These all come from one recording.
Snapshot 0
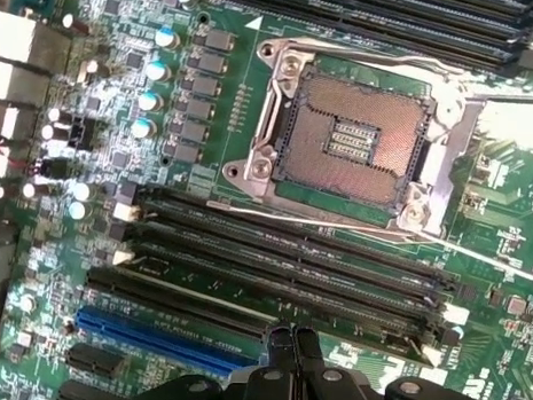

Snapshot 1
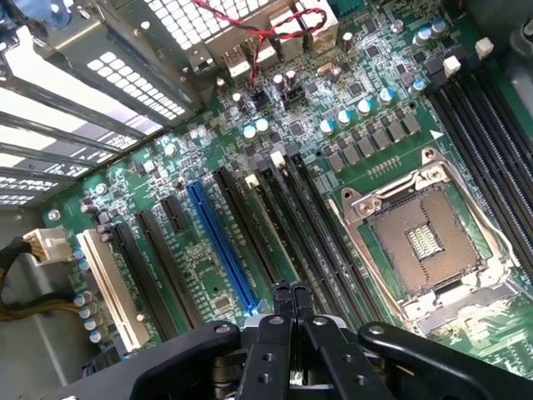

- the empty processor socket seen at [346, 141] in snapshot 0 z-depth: 20.0cm
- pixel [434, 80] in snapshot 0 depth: 19.4cm
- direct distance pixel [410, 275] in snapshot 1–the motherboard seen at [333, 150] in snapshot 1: 9.2cm
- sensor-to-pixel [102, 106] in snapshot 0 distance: 21.1cm
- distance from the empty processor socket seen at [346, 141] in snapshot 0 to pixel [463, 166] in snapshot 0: 5.1cm
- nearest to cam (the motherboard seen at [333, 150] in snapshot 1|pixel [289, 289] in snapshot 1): pixel [289, 289] in snapshot 1
